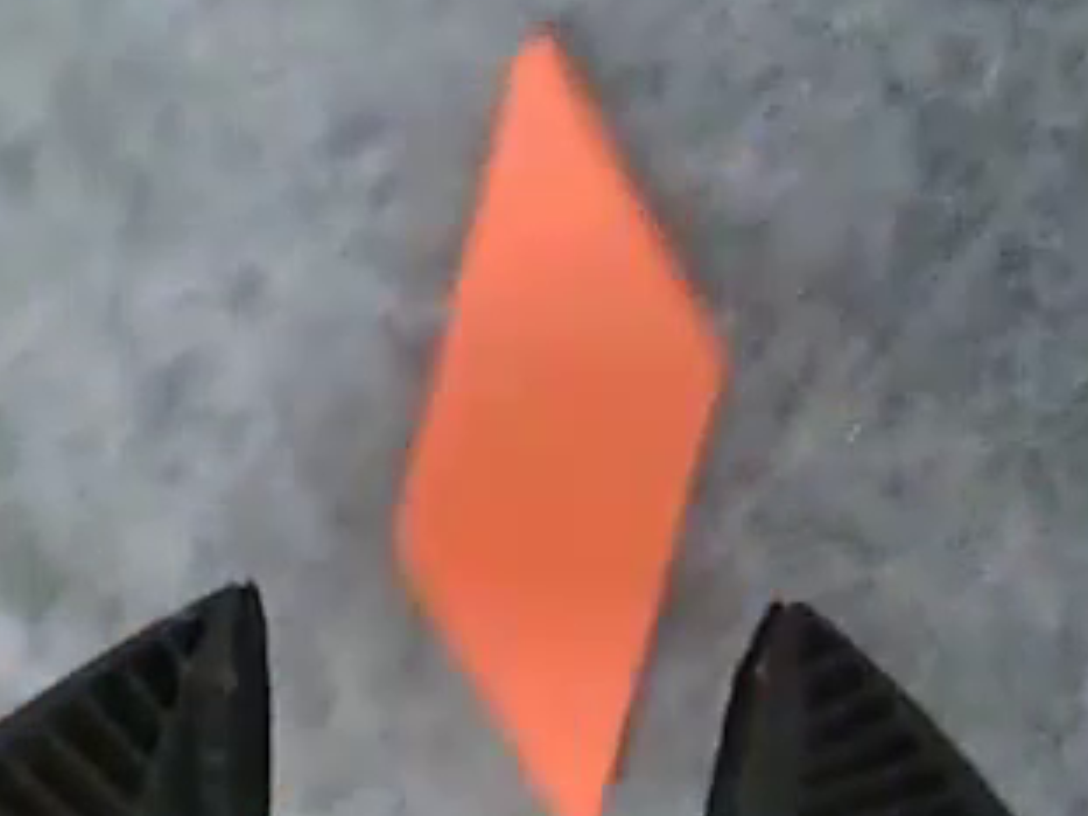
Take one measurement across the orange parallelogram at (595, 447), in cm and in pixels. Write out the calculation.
True span ~ 2.6 cm
Edge pixels: (430, 404), (697, 474)
Span in pixels = sqrt((697 - 430)**2 + (474 - 404)**2) = 276 px
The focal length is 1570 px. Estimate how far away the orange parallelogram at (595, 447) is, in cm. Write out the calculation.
Distance from the camera = focal length * true span / span in pixels = 1570 * 2.6 / 276 = 14.8 cm
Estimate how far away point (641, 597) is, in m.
0.149
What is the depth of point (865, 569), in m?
0.156
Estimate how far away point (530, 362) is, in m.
0.146
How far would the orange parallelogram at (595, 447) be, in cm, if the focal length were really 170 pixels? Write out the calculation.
Distance from the camera = focal length * true span / span in pixels = 170 * 2.6 / 276 = 1.6 cm
